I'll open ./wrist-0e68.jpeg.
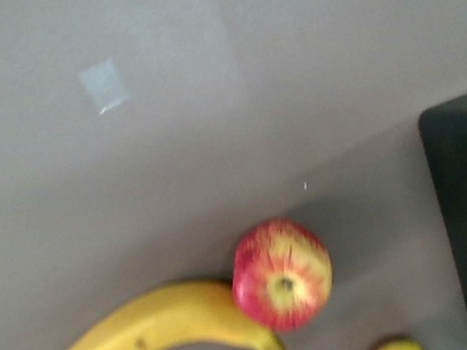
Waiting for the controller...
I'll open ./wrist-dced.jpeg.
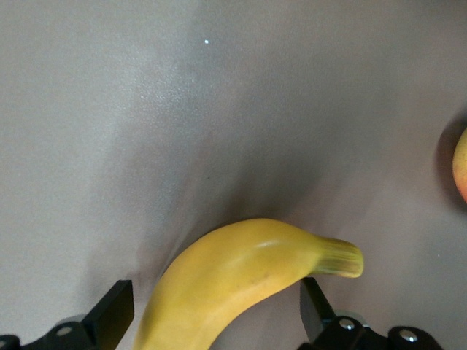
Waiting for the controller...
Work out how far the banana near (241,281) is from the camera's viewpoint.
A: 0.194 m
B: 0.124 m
B
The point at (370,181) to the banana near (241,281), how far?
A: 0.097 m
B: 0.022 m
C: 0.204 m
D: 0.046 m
A
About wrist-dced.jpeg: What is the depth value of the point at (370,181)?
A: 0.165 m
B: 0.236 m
A
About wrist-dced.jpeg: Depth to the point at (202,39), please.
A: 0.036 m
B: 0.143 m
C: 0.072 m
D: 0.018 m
B
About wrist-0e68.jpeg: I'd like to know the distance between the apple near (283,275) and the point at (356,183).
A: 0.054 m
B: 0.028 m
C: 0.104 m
C
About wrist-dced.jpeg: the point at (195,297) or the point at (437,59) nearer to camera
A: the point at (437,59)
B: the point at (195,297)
B
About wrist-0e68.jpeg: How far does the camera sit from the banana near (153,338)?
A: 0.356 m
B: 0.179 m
A
